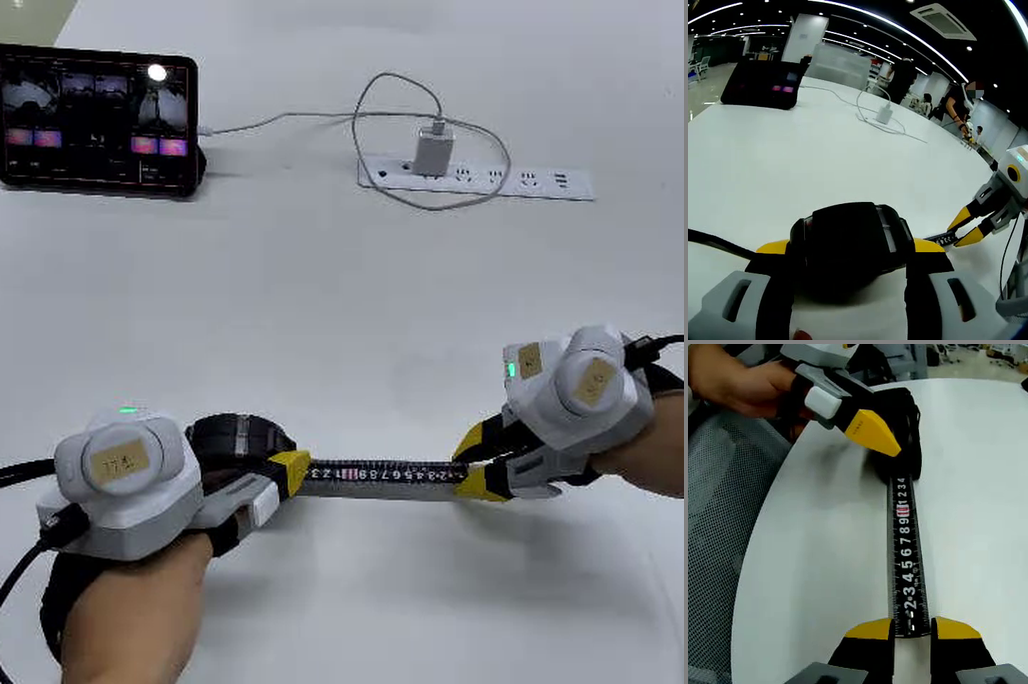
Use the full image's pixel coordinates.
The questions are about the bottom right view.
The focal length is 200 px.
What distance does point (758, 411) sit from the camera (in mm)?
219

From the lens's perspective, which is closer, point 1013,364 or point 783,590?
point 783,590

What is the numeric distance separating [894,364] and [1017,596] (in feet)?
3.61

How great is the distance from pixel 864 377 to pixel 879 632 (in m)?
1.05

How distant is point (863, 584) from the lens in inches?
6.04

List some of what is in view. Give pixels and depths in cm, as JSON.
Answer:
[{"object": "blade", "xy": [906, 562], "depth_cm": 13.4}]

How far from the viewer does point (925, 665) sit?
0.10 m

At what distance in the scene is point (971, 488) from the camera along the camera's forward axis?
0.560 feet

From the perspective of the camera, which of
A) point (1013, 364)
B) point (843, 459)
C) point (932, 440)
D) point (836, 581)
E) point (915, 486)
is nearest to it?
point (836, 581)

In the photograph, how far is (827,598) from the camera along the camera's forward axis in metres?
0.16

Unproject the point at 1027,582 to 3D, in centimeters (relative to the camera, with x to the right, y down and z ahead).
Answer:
(12.7, 5.6, 10.7)

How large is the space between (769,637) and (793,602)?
0.05 metres

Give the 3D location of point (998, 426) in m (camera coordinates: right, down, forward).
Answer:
(0.187, -0.127, 0.210)

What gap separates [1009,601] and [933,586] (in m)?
0.06

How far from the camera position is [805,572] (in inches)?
6.92

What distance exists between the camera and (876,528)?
7.00 inches

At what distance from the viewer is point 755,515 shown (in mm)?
284
